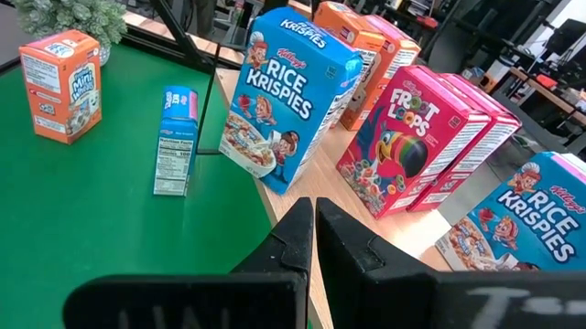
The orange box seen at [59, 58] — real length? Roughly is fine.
Roughly 13 centimeters.
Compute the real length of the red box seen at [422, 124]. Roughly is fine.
Roughly 12 centimeters.
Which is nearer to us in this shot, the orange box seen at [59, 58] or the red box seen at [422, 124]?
The red box.
